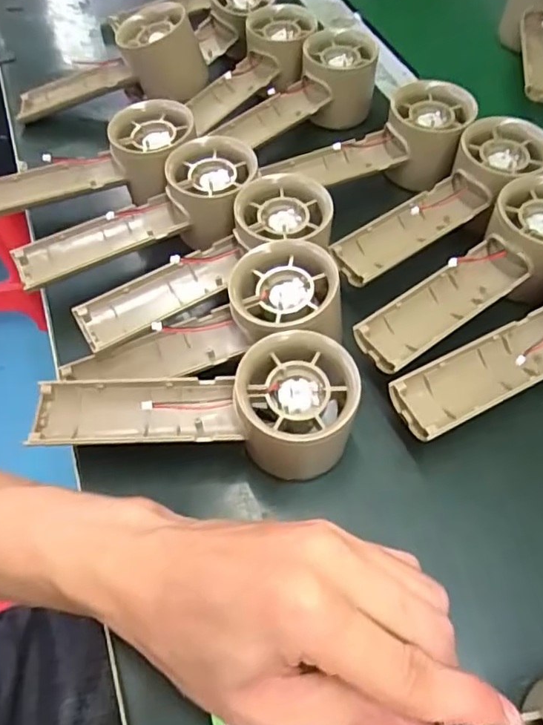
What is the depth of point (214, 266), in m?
0.304
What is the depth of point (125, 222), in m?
0.335
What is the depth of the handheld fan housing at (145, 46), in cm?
45.2
